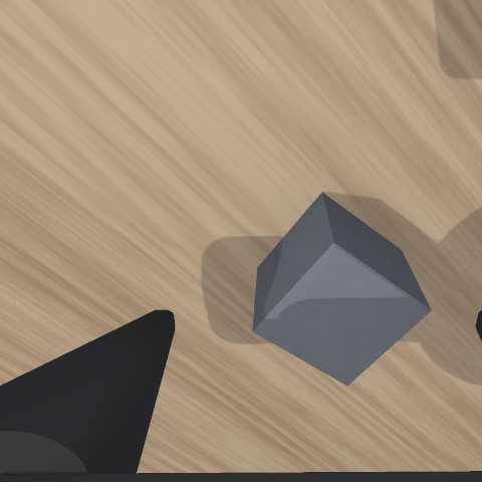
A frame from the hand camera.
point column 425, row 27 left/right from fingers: 21 millimetres to the right
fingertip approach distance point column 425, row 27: 16 millimetres
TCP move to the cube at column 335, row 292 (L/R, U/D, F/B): 1 millimetre to the right, then 15 millimetres up, then 11 millimetres back
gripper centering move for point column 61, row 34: 58 millimetres to the left, then 65 millimetres up
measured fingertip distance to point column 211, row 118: 56 millimetres
